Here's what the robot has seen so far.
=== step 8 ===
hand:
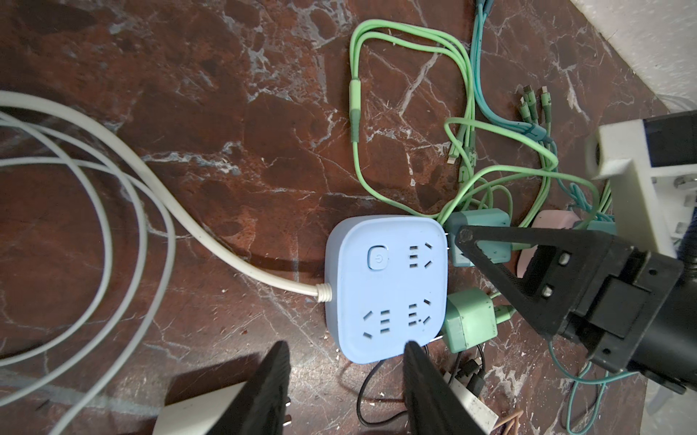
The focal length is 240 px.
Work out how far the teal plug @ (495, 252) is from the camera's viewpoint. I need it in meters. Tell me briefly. 0.193 meters or so.
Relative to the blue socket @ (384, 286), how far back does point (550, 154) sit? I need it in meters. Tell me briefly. Roughly 0.056 meters farther from the camera.
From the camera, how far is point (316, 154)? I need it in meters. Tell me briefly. Its depth is about 0.180 meters.
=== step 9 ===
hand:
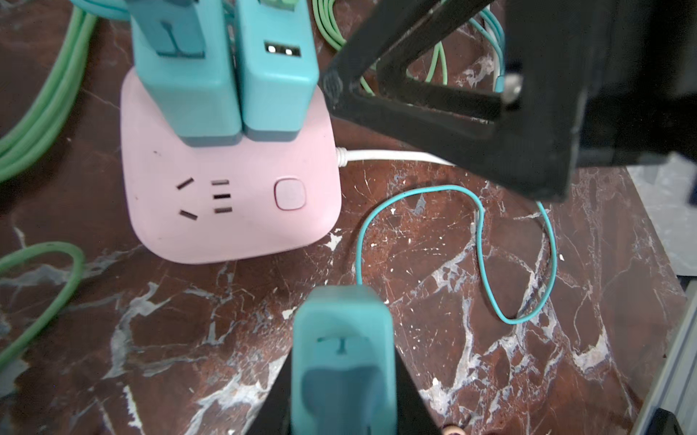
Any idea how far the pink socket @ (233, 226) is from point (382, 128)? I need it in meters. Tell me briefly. Roughly 0.080 meters in a straight line.
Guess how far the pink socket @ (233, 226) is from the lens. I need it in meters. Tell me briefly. About 0.116 meters.
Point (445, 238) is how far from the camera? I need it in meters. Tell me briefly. 0.198 meters.
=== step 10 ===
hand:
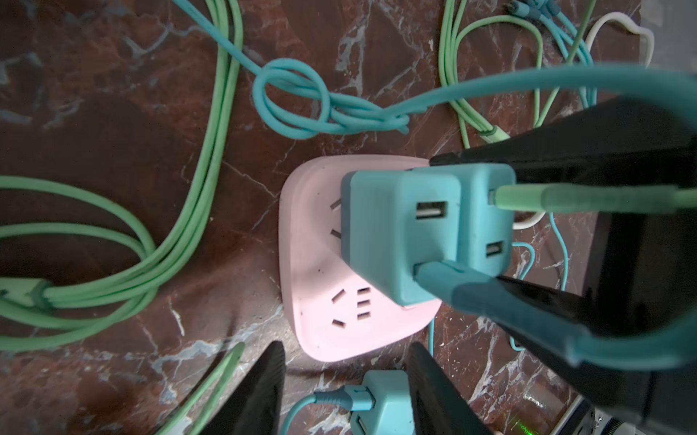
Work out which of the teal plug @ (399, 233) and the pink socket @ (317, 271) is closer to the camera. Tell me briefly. The teal plug sits closer.
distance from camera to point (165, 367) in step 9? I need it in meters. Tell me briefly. 0.122 meters, roughly.
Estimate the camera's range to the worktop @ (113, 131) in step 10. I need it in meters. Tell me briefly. Roughly 0.098 meters from the viewpoint.
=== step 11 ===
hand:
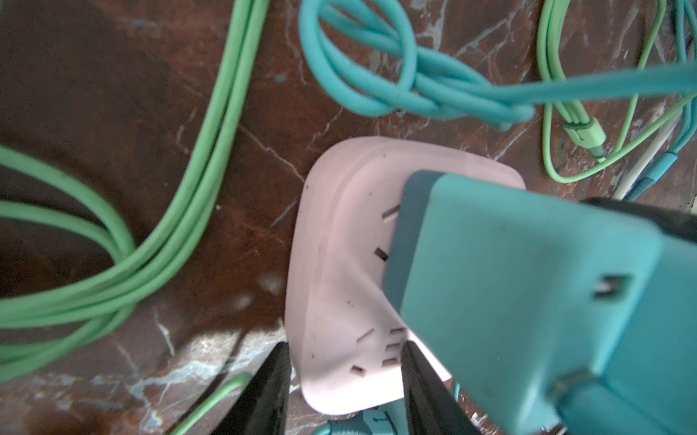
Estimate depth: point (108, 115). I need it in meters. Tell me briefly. Point (108, 115) sits about 0.065 meters away.
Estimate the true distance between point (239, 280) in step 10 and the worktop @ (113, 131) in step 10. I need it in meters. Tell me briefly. Around 0.079 meters, point to point.
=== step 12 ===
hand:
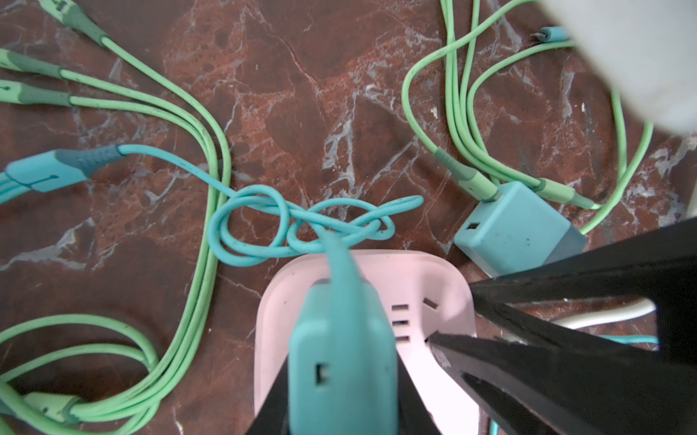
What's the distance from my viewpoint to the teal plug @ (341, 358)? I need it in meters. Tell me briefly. Roughly 0.056 meters from the viewpoint.
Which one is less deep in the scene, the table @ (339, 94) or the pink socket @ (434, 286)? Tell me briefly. The pink socket, I think.
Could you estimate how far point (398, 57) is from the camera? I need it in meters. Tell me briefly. I'd say 0.144 meters.
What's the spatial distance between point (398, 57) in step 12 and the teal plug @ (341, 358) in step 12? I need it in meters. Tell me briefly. Estimated: 0.150 meters.
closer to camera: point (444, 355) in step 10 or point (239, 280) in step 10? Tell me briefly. That's point (239, 280) in step 10.
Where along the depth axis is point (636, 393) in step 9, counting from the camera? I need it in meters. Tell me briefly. It's roughly 0.260 meters from the lens.
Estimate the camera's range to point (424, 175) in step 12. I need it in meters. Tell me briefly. Around 0.143 meters.
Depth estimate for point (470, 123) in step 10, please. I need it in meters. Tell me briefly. Roughly 0.179 meters from the viewpoint.
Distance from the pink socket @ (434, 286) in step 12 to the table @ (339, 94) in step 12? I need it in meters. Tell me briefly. I get 0.107 meters.
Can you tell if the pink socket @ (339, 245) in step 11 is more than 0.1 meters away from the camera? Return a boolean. false
